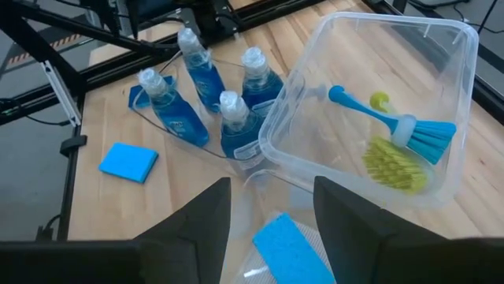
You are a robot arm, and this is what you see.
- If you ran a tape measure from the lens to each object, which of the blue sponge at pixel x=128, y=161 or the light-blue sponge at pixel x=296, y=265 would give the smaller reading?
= the light-blue sponge
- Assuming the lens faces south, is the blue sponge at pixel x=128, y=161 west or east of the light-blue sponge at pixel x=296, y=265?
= east
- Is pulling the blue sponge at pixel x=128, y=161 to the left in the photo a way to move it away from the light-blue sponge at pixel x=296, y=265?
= yes
